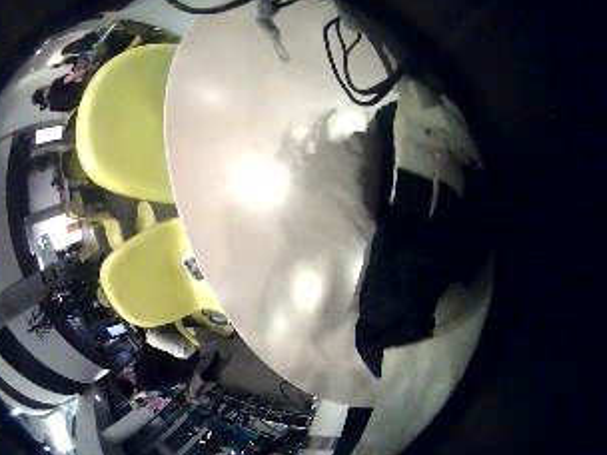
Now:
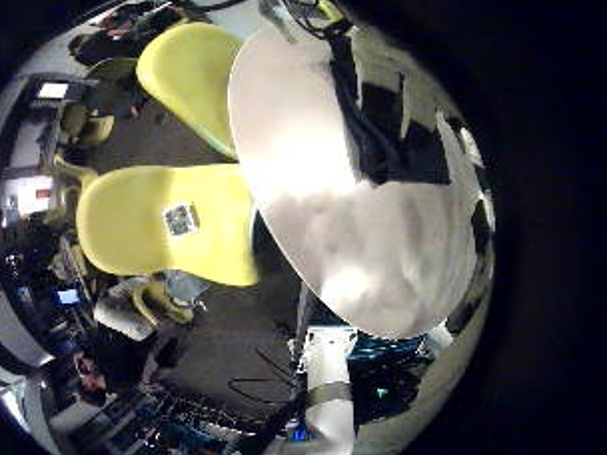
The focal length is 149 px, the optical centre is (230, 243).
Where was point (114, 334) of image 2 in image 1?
[160, 354]
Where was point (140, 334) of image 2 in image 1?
[185, 352]
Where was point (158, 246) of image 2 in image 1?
[182, 290]
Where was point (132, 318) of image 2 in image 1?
[176, 339]
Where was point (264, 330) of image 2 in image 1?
hidden
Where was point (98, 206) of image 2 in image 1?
[119, 278]
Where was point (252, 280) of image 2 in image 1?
hidden
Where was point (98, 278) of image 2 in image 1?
hidden
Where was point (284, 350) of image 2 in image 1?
hidden
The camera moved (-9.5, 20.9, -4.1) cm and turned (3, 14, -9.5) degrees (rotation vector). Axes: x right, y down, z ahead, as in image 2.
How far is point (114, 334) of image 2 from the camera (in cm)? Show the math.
Same point in image 1: (160, 354)
Lens distortion: too large to triangulate
Estimated depth: about 79.5 cm
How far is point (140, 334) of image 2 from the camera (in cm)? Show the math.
Same point in image 1: (185, 352)
Lens distortion: too large to triangulate
Estimated depth: about 84.5 cm
